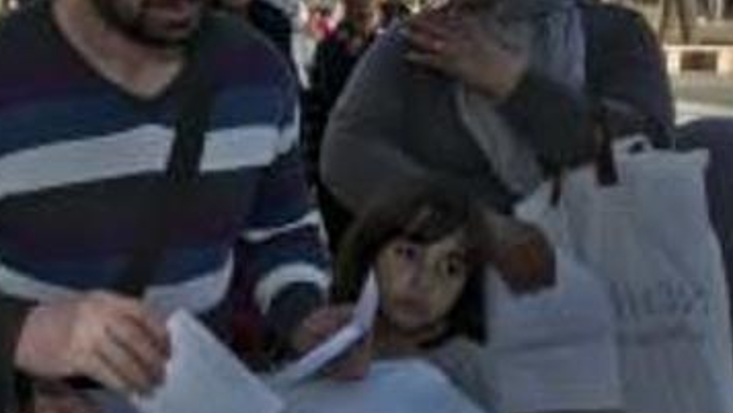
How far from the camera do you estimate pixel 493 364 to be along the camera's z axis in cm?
204

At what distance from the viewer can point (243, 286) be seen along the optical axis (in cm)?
197

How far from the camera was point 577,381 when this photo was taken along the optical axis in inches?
80.5

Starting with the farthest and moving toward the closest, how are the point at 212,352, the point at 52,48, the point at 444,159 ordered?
1. the point at 444,159
2. the point at 52,48
3. the point at 212,352

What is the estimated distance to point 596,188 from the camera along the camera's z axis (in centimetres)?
217

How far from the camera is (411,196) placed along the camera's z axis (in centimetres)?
218

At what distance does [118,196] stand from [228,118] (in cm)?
19

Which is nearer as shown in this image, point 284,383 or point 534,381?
point 284,383

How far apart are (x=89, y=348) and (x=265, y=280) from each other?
2.31 feet

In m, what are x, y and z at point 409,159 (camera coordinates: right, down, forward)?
(0.07, -0.08, 2.41)

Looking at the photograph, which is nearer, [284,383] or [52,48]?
[284,383]

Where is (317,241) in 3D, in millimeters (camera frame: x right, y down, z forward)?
(-68, 48, 1984)

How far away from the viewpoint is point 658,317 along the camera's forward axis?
7.19 feet

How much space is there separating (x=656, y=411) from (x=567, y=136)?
432 mm

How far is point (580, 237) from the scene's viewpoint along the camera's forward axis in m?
2.15

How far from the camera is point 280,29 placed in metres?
5.04

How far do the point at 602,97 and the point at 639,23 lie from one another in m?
0.22

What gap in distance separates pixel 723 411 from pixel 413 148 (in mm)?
655

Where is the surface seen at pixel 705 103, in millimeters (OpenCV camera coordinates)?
(4480, -1353, 19885)

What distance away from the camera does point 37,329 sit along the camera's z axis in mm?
1310

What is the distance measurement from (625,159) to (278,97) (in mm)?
594

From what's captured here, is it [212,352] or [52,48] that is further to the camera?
[52,48]

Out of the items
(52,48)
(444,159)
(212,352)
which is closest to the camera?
(212,352)
